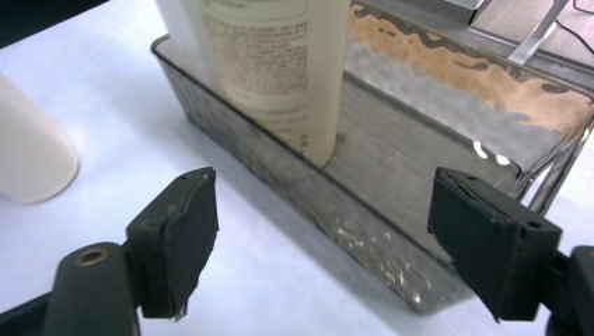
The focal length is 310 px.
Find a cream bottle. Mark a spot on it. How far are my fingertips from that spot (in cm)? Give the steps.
Where the fingertips would meet: pixel (320, 185), depth ≈ 11.2 cm
Cream bottle: pixel (278, 38), depth ≈ 13.6 cm
Ahead = object depth − fingertip depth = 13.6 − 11.2 = 2.4 cm
Right of the fingertips ≈ -1.7 cm
Down from the fingertips ≈ -6.4 cm
Distance = √(ahead² + right² + down²) = √(2.4² + (-1.7)² + (-6.4)²) = 7.0 cm
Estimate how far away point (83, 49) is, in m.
0.36
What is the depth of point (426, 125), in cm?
26.9
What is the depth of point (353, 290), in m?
0.20
